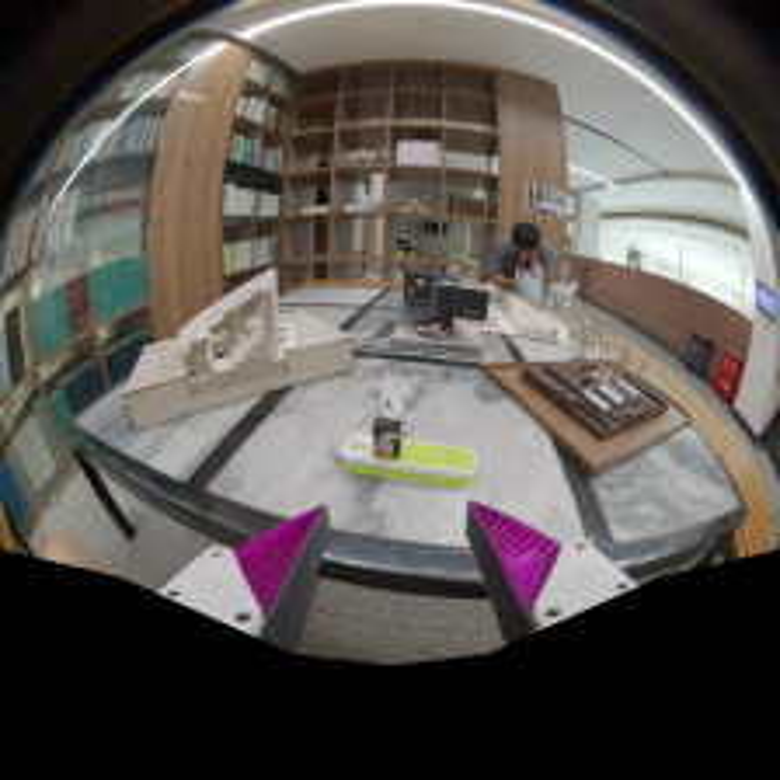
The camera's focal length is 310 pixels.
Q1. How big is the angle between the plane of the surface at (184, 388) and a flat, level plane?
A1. 86°.

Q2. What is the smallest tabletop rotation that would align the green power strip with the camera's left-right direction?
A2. 9°.

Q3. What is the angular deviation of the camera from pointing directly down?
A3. 62°.

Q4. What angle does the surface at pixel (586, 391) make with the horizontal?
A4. 6°.

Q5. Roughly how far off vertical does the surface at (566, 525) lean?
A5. 90°.

